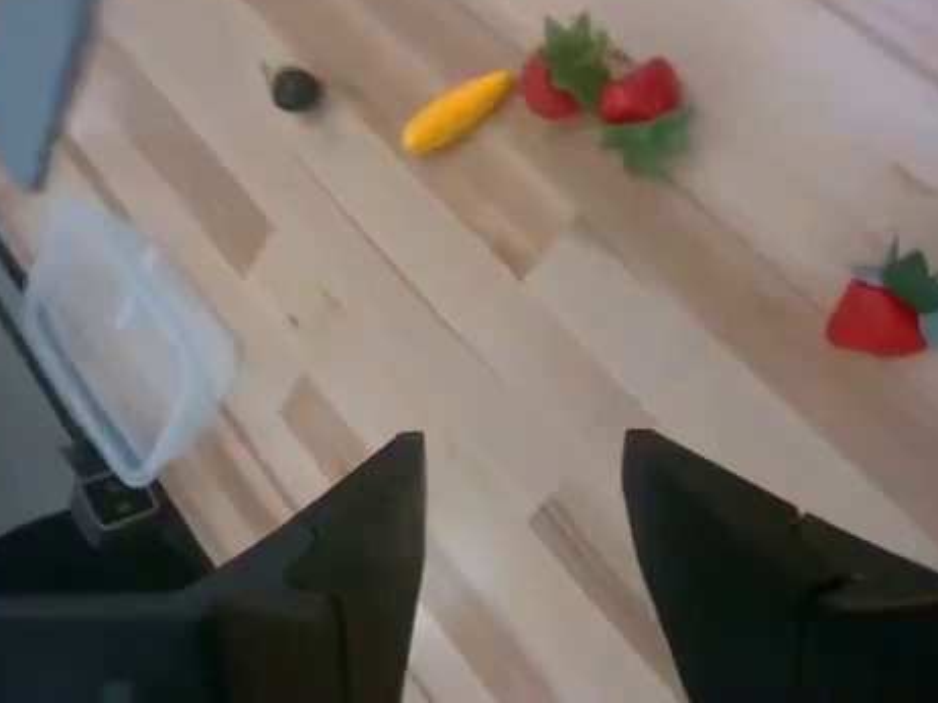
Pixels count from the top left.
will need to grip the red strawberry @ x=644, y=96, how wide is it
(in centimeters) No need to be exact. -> Around 2 cm.
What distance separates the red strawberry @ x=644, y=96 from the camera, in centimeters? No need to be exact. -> Around 25 cm.
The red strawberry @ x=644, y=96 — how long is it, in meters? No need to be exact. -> Around 0.03 m.
